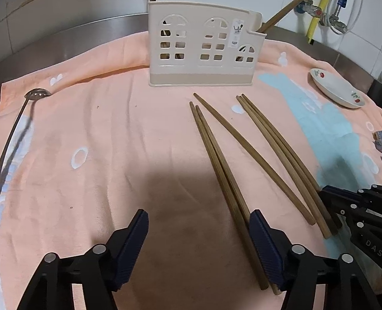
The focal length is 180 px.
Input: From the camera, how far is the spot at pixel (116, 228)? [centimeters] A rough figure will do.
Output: 13 centimeters or so.
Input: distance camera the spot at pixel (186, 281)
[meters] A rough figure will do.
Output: It's 0.11 meters away.
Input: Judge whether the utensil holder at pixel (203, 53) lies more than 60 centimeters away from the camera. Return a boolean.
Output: false
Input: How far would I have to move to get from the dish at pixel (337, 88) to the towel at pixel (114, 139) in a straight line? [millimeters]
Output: approx 577 millimeters
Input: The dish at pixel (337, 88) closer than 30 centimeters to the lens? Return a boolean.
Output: false
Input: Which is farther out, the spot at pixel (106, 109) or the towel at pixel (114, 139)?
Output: The spot at pixel (106, 109) sits farther back.
